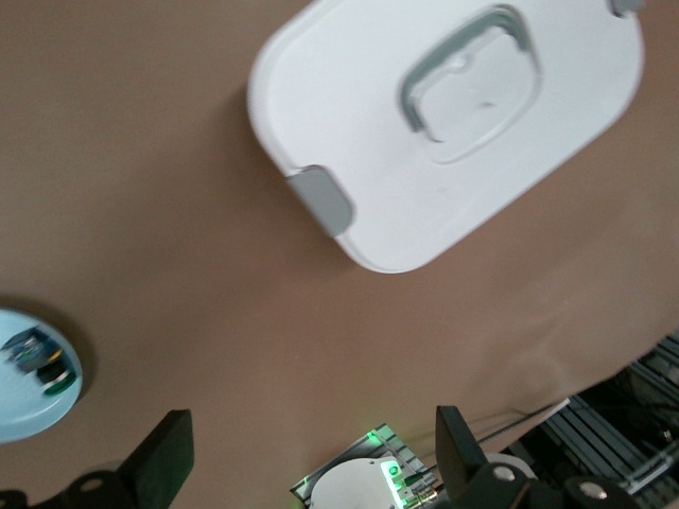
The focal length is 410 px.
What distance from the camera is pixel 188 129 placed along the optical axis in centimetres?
43.6

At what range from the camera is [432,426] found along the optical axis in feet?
2.361

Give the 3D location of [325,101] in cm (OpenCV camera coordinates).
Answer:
(-1.4, -12.2, 31.6)

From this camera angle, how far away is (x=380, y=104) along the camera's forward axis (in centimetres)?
32.9

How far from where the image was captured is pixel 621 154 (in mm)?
600

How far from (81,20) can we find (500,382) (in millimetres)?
762

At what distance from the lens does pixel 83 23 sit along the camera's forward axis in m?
0.378

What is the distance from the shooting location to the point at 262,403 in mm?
602

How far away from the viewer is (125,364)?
1.707ft

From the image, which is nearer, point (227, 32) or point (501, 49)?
point (501, 49)

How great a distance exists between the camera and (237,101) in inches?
17.24

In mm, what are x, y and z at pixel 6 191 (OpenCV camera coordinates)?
(-341, -69, 414)

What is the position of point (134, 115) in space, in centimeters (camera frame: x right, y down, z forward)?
(-21.3, -14.8, 41.7)

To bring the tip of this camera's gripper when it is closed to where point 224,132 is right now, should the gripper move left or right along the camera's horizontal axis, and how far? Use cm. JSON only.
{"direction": "left", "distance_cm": 11.9}

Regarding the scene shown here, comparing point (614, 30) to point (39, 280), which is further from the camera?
point (39, 280)

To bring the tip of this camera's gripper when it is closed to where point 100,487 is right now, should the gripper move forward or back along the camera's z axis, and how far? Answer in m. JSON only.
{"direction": "back", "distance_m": 0.063}

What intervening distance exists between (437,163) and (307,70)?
0.136m

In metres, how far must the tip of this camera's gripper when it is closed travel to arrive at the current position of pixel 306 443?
0.547

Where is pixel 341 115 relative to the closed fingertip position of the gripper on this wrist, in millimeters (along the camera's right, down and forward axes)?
(9, -176, 159)

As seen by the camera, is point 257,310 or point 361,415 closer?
point 257,310

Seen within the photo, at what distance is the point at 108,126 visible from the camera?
415 millimetres

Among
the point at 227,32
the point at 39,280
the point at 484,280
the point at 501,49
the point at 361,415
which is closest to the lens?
the point at 501,49

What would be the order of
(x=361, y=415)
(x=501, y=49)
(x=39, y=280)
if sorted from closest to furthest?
(x=501, y=49) < (x=39, y=280) < (x=361, y=415)

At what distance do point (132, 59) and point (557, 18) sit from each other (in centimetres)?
38.7

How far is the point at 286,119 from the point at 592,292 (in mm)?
629

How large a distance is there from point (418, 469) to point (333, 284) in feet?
1.363

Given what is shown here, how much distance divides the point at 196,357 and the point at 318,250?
217 millimetres
